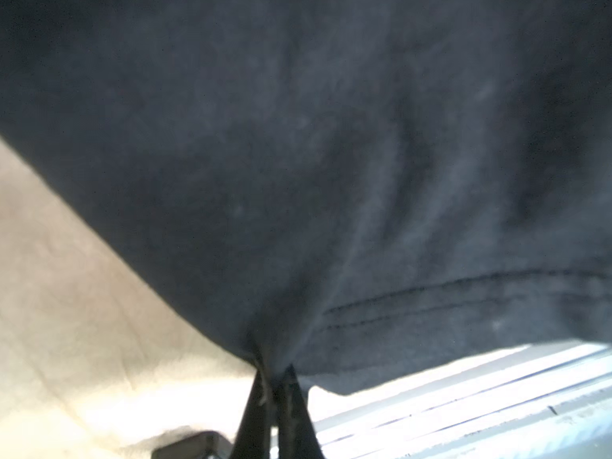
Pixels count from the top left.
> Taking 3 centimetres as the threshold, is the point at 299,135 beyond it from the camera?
yes
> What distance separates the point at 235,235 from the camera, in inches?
approx. 2.6 inches
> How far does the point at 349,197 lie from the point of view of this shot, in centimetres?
approx. 6.3 centimetres
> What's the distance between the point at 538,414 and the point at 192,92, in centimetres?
approx. 23.7 centimetres
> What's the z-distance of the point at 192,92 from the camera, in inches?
approx. 1.9 inches
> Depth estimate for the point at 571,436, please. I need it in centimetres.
approx. 20.2 centimetres
